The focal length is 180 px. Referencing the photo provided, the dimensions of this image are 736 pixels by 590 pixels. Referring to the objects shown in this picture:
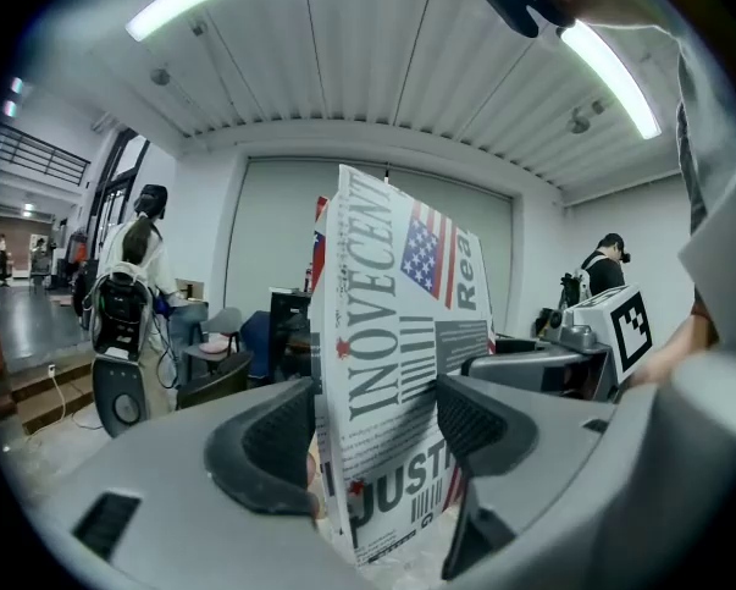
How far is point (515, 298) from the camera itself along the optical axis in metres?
1.85

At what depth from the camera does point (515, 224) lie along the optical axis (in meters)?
1.85

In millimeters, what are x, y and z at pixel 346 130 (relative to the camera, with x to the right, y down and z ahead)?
(-232, -1676, 1506)

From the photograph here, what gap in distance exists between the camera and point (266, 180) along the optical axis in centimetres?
176.2

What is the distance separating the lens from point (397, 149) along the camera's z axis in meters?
1.56

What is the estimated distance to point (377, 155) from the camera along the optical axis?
1.66 m

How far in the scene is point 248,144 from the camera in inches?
57.77

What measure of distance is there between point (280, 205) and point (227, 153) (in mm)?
963

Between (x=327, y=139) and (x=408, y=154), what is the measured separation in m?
0.83

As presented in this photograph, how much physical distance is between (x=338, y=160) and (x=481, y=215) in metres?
1.77

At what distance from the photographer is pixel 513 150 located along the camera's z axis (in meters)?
1.42

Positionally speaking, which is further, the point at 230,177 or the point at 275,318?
the point at 230,177

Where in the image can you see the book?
(392, 346)

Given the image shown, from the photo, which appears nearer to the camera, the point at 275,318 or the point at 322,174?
the point at 275,318

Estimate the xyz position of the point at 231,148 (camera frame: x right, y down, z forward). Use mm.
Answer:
(-1575, -1664, 1497)

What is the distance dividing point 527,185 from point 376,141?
192.1 centimetres

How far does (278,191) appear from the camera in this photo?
178.3cm

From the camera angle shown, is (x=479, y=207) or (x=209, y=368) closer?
(x=209, y=368)
